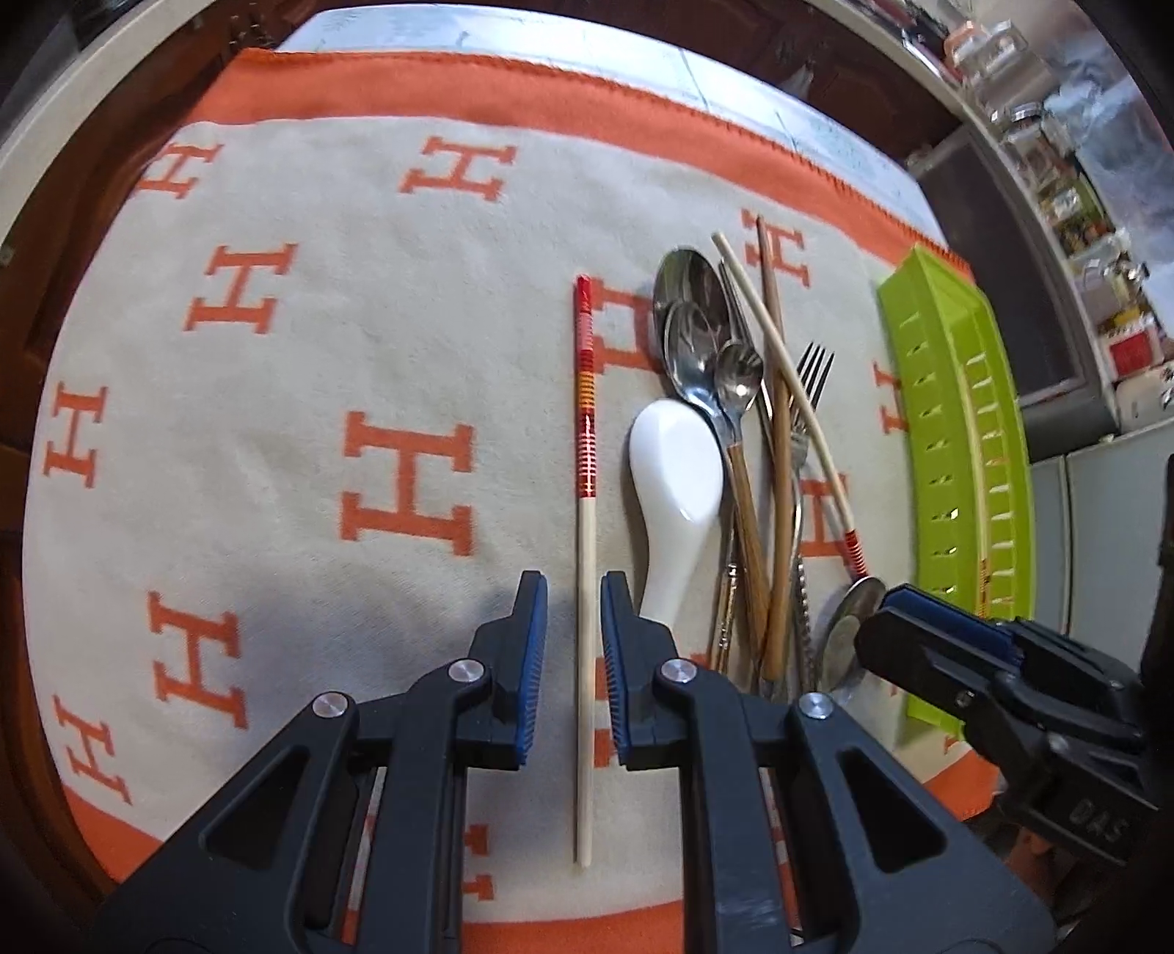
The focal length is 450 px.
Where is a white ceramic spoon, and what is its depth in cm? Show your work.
Position in the image: (674, 455)
Edge pixels: (672, 399), (685, 593)
Size in the image = sqrt((685 - 672)**2 + (593 - 399)**2) = 194 px
True size ~ 6.9 cm
Distance from the camera = focal length * true size / size in the image = 450 * 6.9 / 194 = 16.0 cm
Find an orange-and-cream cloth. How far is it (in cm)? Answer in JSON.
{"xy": [307, 422], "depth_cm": 13.3}
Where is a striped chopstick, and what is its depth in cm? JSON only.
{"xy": [585, 343], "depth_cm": 16.3}
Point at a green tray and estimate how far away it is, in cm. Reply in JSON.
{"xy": [939, 326], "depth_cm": 18.2}
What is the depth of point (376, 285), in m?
0.149
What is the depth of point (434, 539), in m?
0.138
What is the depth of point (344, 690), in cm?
11.9
